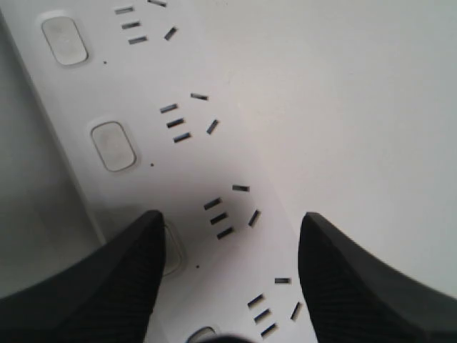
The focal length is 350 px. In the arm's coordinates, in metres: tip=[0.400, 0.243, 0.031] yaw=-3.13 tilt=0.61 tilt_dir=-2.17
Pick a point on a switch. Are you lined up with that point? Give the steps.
Switch: at (172, 250)
Where the gripper would land, going straight down: (213, 248)
Error right in the image ~ -0.016 m
Error up in the image ~ -0.001 m
Image right, in the arm's axes = (cos(yaw), sin(yaw)) = (cos(-3.13), sin(-3.13)) = (-1.000, -0.012)
Image up, in the arm's axes = (-sin(yaw), cos(yaw)) = (0.012, -1.000)
Move = error right * image right + error up * image up = -0.016 * (-1.000, -0.012) + (-0.001) * (0.012, -1.000) = (0.016, 0.001) m
Goal = tip + move = (0.400, 0.243) + (0.016, 0.001) = (0.416, 0.244) m
Distance to move = sqrt(0.016**2 + 0.001**2) = 0.016 m
Lined up (within 0.02 m)? 0.016 < 0.02, so yes
